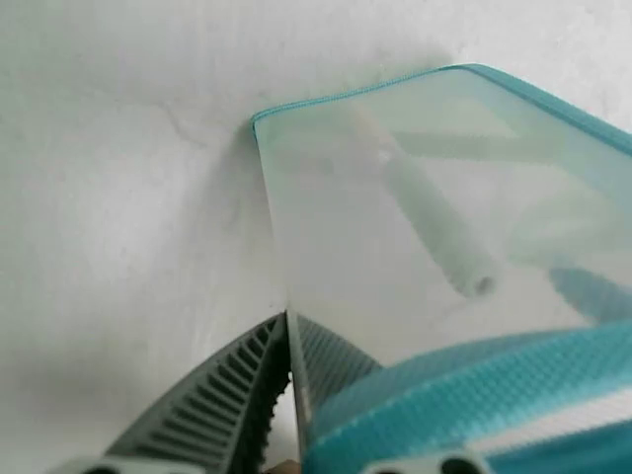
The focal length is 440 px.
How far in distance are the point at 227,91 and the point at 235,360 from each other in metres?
0.17

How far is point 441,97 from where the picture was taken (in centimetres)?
22.1

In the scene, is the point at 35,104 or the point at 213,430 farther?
the point at 35,104

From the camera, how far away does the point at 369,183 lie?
0.720 feet

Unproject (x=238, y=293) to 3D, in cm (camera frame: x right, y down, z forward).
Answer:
(-4.6, 3.2, 26.4)

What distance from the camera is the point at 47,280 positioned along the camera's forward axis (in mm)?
264

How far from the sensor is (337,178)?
0.22 meters

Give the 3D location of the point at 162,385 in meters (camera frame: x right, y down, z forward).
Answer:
(-0.095, 0.090, 0.277)

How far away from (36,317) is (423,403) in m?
0.27

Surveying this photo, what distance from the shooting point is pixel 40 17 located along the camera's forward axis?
0.23m

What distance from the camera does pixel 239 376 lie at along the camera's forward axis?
4.13 inches

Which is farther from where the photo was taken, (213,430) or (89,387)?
(89,387)

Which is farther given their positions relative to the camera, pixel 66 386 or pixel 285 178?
pixel 66 386

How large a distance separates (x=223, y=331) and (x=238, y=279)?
34mm

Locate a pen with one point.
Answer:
(434,223)

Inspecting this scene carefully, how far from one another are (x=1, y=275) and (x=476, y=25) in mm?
301

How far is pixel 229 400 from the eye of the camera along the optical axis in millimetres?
96

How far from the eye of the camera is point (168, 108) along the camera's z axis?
0.24 meters
